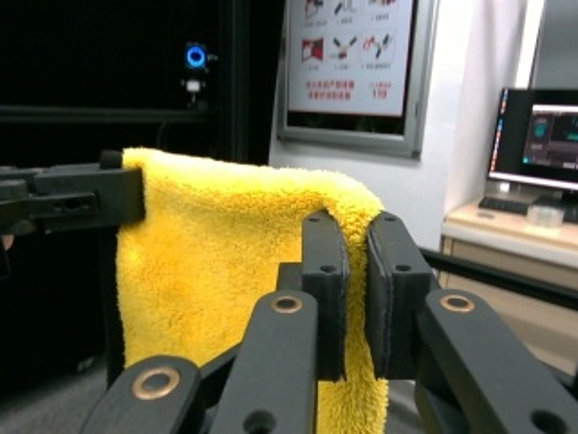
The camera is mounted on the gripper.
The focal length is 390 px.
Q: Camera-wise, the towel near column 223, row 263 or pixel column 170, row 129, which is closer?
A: The towel near column 223, row 263.
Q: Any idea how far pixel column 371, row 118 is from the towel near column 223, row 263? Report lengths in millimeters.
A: 1273 millimeters.
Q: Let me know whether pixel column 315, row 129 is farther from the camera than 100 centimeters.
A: Yep.
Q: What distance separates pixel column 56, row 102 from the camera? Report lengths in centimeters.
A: 112.0 centimeters.
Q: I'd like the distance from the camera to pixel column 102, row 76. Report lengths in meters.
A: 1.189 meters.
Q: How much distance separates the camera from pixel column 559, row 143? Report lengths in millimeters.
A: 1341 millimeters.
